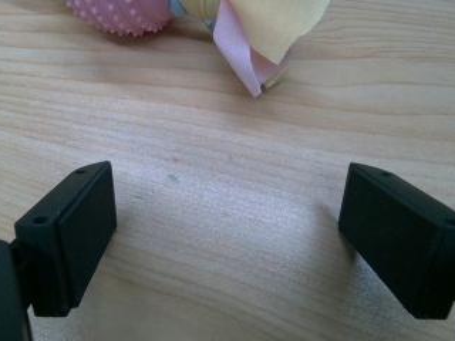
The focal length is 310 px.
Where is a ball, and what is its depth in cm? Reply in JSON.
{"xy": [120, 14], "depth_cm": 12.0}
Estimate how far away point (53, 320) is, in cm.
8.5
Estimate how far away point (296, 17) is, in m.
0.101
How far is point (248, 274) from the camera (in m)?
0.095
